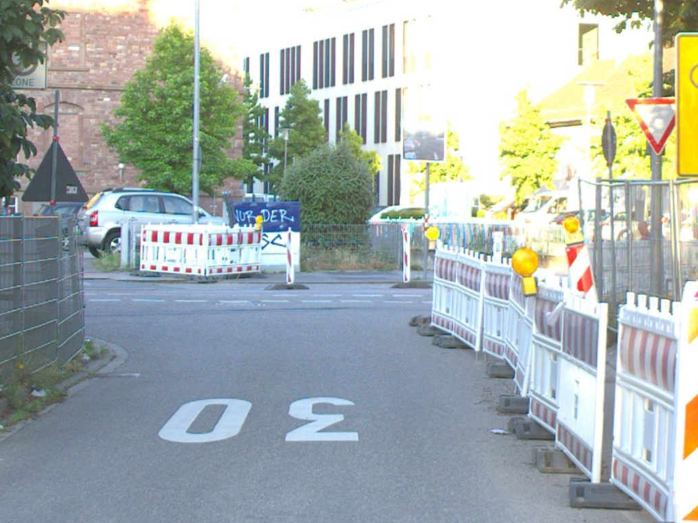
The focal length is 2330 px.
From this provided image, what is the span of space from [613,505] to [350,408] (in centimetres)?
633

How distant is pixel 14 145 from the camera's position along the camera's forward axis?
17.0 m

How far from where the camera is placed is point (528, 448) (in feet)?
52.2

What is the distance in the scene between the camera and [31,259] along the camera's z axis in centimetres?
1984

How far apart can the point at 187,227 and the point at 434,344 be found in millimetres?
23270

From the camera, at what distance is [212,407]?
18961mm

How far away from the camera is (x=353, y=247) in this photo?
2171 inches

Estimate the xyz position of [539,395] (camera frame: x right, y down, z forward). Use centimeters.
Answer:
(156, 109, 1909)

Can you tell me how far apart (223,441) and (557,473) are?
105 inches

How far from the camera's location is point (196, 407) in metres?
18.9

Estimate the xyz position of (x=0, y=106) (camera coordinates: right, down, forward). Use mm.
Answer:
(-2557, -1130, 17105)

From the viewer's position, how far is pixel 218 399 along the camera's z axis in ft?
64.5

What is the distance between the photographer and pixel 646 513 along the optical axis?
12477 mm

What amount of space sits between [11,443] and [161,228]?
4012 cm

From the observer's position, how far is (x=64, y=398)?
1985cm

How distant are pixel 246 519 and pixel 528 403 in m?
7.40

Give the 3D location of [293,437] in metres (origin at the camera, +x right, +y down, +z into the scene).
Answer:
(-0.38, 1.22, 16.26)

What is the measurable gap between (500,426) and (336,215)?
38839mm

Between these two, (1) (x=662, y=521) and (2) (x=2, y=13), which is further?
(2) (x=2, y=13)
